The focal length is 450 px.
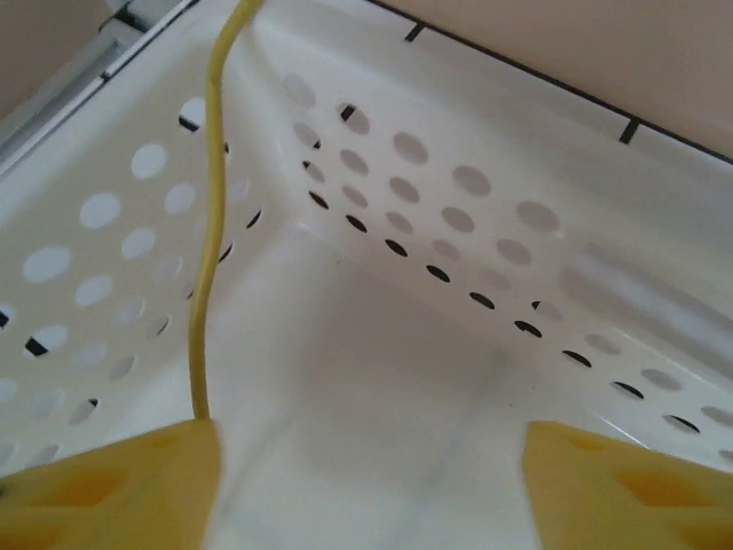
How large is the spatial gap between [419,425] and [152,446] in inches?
3.23

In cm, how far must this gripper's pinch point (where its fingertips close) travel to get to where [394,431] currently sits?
4.7

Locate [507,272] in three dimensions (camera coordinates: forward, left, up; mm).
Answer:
(110, -35, 1)

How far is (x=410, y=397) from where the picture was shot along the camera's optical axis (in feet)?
0.464

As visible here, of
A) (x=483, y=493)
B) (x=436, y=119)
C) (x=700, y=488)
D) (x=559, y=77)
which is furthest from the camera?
(x=559, y=77)

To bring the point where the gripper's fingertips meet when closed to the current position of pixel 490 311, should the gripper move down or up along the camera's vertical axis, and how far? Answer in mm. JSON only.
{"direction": "up", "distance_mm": 25}

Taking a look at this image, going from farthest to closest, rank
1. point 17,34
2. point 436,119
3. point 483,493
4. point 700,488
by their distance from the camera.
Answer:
point 17,34 > point 483,493 > point 436,119 > point 700,488

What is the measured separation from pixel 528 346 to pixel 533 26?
127 mm

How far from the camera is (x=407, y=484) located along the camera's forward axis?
5.22 inches

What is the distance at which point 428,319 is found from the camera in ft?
0.486

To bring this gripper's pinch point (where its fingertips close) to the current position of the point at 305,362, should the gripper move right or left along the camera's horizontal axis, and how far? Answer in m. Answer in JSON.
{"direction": "left", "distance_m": 0.021}

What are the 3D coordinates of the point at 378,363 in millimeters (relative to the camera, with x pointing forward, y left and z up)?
(145, -5, -28)

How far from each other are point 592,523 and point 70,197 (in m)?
0.112

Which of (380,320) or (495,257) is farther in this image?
(380,320)

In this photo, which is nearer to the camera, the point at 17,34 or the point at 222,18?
the point at 222,18

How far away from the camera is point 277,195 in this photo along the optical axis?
0.492ft

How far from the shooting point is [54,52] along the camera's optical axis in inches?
9.49

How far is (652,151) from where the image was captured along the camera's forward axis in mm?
173

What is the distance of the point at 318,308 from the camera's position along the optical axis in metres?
0.152

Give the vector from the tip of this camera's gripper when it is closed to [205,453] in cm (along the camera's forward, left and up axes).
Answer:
(-0.6, 3.2, 0.0)

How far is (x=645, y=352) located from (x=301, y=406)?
9.5 centimetres

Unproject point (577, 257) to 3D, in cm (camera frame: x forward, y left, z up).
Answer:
(9.1, -4.3, 0.4)

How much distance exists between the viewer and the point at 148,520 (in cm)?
6.6

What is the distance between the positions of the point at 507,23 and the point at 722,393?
15.4cm

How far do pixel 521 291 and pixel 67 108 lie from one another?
0.657 feet

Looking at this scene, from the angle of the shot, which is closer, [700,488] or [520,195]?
[700,488]

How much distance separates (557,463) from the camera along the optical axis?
0.079m
